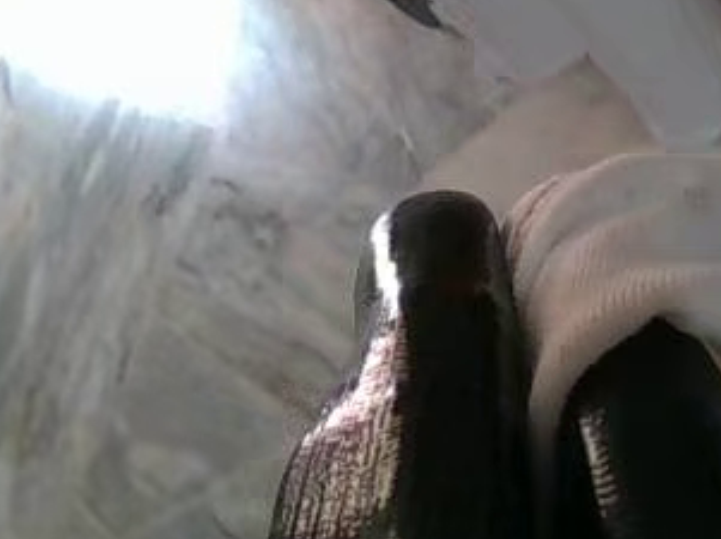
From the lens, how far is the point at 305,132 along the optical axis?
4.407 feet

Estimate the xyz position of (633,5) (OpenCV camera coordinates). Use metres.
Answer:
(0.214, -0.206, 0.728)

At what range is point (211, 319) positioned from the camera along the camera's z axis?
4.493 ft

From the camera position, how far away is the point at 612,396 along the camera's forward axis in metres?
0.06

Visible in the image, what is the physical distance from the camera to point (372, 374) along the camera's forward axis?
0.220 feet

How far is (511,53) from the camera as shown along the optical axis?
788 mm

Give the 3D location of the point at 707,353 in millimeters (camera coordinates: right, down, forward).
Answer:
(24, 6, 66)

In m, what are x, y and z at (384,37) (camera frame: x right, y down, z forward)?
(0.034, -0.312, 1.282)

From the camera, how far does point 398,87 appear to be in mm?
1235

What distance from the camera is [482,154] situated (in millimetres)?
1101

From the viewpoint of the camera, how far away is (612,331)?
0.07 meters

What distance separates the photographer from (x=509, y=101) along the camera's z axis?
3.585 feet
